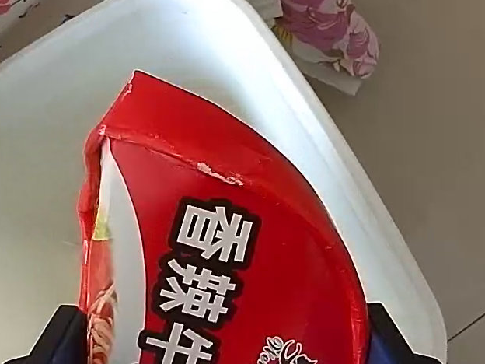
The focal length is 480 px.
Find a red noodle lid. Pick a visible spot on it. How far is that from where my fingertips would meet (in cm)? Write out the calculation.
Where the fingertips would meet: pixel (225, 321), depth: about 12.9 cm
Red noodle lid: pixel (220, 289), depth: about 9.5 cm
Forward = object depth - fingertip depth = 9.5 - 12.9 = -3.4 cm
Right of the fingertips: about -0.1 cm
Down from the fingertips: about -1.6 cm
Straight-line distance = sqrt(forward^2 + right^2 + down^2) = sqrt((-3.4)^2 + (-0.1)^2 + (-1.6)^2) = 3.8 cm
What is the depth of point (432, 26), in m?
0.462
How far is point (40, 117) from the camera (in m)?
0.228
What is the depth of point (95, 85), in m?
0.228
